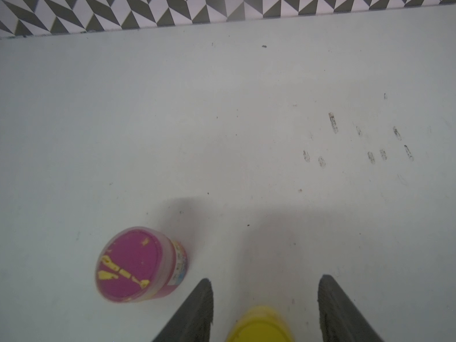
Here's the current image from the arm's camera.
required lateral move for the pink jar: Left
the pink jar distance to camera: 9.4 cm
